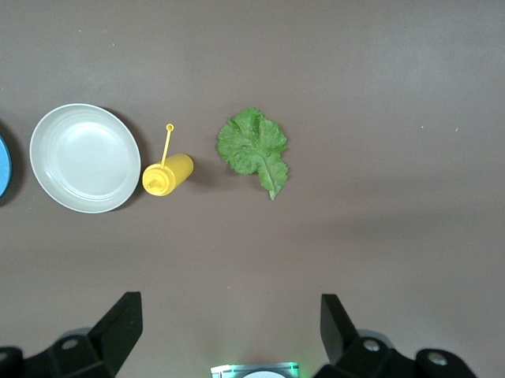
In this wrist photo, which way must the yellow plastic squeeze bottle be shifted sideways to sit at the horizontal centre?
Right
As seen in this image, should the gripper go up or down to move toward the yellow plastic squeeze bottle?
Up
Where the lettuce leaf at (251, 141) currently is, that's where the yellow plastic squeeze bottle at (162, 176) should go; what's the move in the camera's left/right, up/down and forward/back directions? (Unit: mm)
Right by 123 mm, then up by 69 mm, then forward by 125 mm
